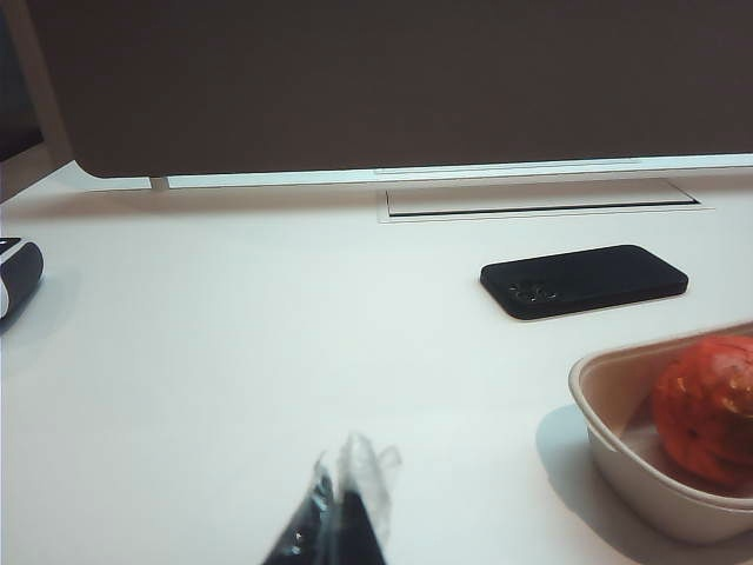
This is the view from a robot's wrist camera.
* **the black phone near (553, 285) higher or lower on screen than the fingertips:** higher
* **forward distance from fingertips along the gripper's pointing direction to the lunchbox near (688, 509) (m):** 0.088
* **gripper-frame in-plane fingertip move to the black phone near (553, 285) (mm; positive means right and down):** 148, 141
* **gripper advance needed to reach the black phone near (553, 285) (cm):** 33.3
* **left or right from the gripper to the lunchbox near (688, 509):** right
